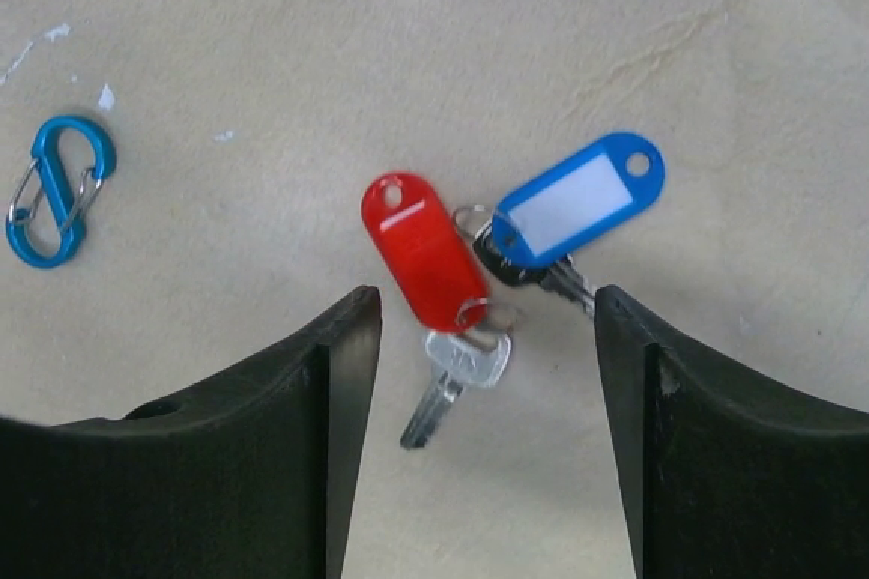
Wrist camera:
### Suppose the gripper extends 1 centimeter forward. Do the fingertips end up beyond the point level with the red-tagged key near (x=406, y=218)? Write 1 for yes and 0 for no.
0

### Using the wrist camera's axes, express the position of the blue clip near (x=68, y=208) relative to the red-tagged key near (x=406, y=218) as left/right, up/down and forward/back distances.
10.4 centimeters to the left, 0.4 centimeters up, 1.3 centimeters forward.

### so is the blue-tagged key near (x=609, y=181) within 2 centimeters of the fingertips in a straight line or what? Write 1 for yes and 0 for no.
0

